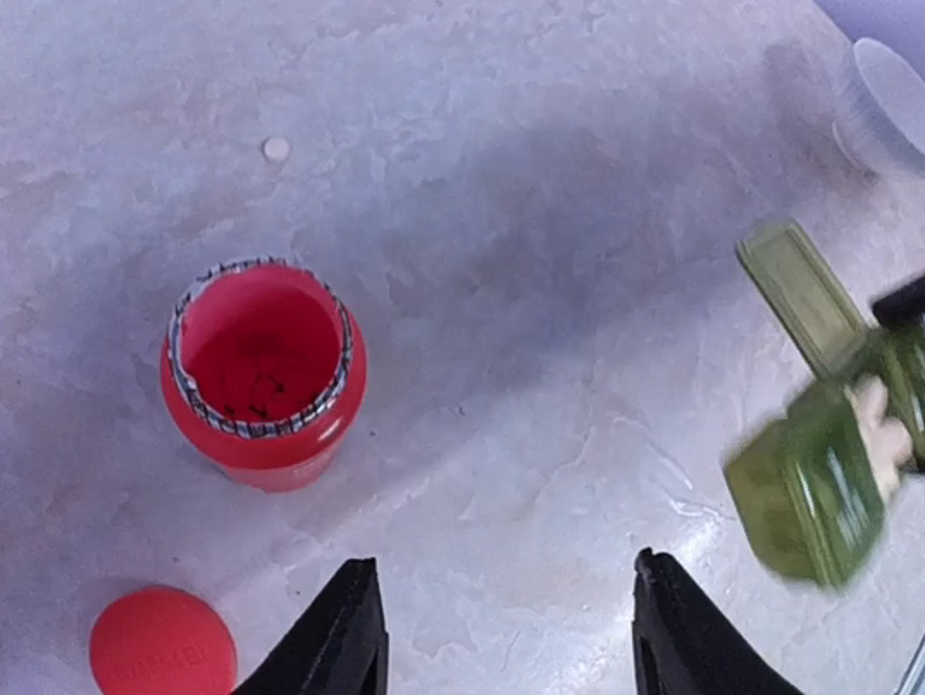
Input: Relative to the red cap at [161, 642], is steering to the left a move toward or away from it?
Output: toward
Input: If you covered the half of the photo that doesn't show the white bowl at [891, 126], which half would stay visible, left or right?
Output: right
